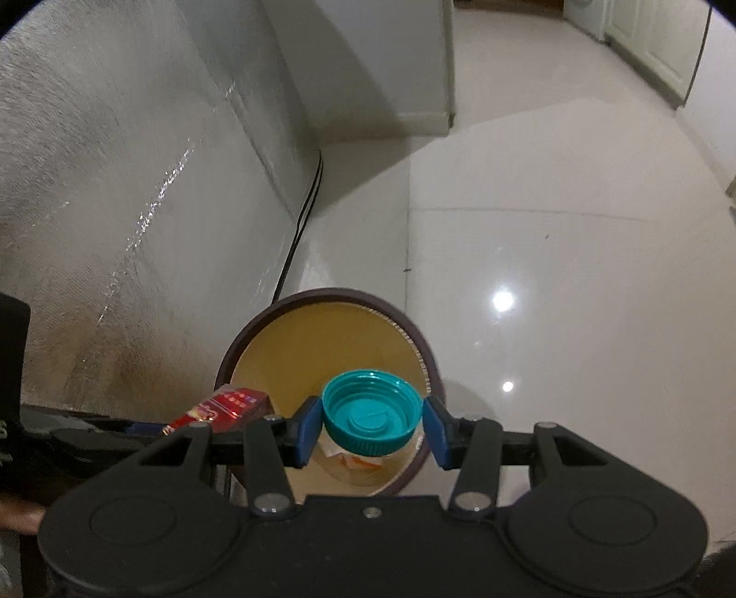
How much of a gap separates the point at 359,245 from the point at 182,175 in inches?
16.80

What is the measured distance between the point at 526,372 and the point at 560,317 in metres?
0.139

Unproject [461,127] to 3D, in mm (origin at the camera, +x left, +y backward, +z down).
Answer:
(-253, -880, -573)

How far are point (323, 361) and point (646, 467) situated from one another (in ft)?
2.042

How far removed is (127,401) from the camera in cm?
31.2

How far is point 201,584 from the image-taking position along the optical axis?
0.108ft

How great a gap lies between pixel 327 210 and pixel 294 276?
0.636 ft

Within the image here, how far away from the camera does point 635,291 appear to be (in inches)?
23.22

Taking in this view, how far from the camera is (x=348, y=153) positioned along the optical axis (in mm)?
886

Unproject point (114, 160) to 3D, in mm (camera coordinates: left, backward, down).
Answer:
(284, -260, -173)

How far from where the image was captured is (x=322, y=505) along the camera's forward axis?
0.187 ft

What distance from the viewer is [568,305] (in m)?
0.608

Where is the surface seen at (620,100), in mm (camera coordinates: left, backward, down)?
(-992, -900, -891)

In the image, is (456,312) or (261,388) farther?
(456,312)

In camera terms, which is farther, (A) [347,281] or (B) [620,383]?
(A) [347,281]

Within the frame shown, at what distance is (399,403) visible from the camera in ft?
0.489

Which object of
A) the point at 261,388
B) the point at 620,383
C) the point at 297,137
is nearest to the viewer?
the point at 261,388

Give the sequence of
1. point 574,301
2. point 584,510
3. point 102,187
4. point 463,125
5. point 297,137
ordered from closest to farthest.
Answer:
point 584,510 → point 102,187 → point 574,301 → point 297,137 → point 463,125

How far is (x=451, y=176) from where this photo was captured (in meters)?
0.793

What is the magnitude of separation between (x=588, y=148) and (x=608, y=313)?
0.563 m

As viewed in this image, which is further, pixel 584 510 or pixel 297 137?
pixel 297 137

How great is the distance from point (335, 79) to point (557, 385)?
879 millimetres

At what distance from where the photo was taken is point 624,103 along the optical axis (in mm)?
890
